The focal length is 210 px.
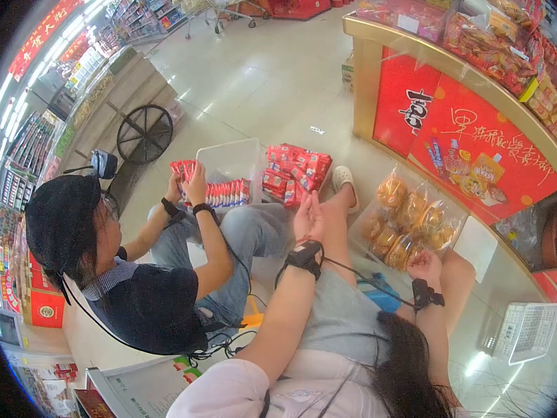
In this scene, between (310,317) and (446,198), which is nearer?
(310,317)

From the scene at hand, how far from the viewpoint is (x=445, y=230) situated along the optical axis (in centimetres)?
48.9

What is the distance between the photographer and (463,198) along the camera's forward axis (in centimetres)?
78.2

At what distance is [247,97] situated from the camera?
1.455m

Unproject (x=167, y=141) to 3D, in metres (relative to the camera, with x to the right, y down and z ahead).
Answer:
(-0.930, -0.548, 1.538)

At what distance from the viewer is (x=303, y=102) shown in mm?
1282

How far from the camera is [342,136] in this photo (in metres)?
1.171

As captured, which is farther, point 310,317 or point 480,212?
point 480,212

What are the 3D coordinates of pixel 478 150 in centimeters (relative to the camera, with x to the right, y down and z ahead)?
(74.2, -22.5, 51.4)

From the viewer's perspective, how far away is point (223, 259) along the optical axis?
578 mm

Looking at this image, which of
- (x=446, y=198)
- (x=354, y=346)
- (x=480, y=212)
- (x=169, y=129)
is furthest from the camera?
(x=169, y=129)

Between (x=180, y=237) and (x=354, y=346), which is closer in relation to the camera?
(x=354, y=346)

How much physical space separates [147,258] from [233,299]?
376 millimetres

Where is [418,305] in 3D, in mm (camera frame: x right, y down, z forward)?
(274, 194, 326)

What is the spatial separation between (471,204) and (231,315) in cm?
120.2

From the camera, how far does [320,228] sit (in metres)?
0.506

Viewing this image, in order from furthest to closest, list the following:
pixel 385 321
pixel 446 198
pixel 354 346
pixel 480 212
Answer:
1. pixel 446 198
2. pixel 480 212
3. pixel 385 321
4. pixel 354 346

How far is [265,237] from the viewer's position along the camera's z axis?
0.693 metres

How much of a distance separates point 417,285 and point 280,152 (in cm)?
85.2

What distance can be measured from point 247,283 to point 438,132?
0.907 m

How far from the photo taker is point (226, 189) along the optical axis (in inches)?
35.85

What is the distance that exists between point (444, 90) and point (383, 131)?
1.612 ft

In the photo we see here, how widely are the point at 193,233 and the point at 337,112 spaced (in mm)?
1069
